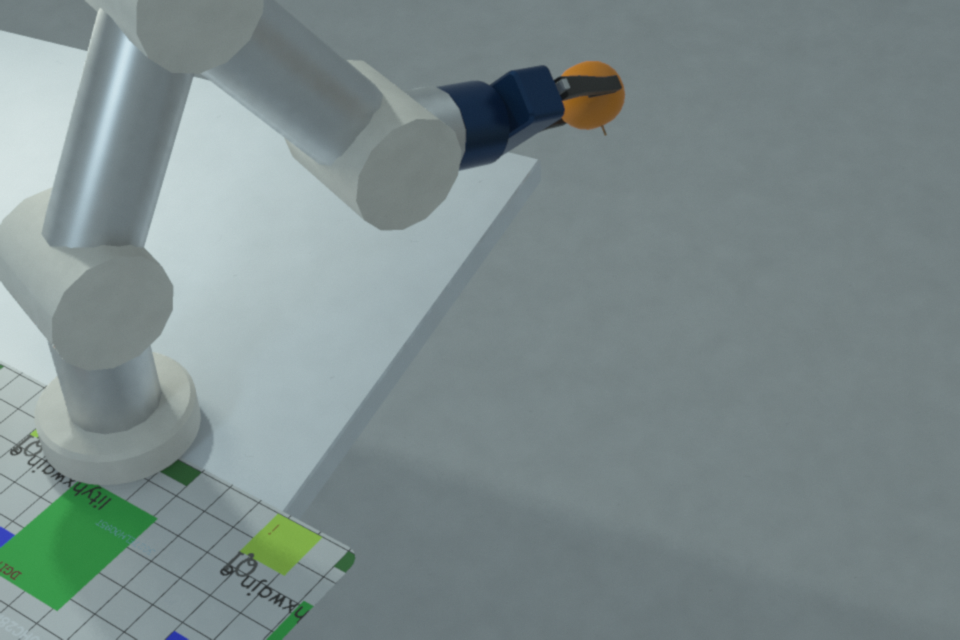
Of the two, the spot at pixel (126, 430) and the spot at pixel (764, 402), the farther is the spot at pixel (764, 402).
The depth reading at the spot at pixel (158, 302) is 1.29 metres.
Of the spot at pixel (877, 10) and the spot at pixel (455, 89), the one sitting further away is the spot at pixel (877, 10).
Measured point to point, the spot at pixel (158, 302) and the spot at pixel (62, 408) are 0.17 metres apart.
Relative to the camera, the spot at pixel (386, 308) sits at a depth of 1.52 metres.
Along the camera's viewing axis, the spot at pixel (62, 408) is 1.39 metres out.
